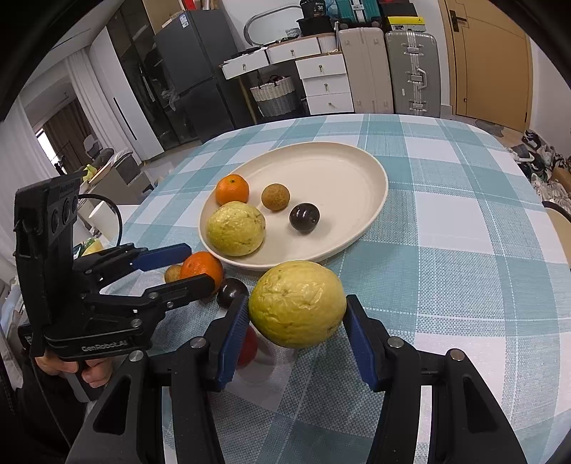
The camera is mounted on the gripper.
(1) Can you tell how far point column 431, row 233 is from the camera?
Solution: 6.7 in.
(2) Say the depth of point column 123, row 232.
Solution: 13.3 in.
(3) Distance of point column 423, row 305 relative to point column 123, row 232?
Solution: 19.2 in.
(4) From where this photo was taken, how far away is point column 187, row 224?
Solution: 11.0 in.
(5) Point column 423, row 305 is how far from the camera?
Solution: 5.3 in.
(6) How far is point column 365, row 321 from where the picture was taken?
Solution: 3.5 in.
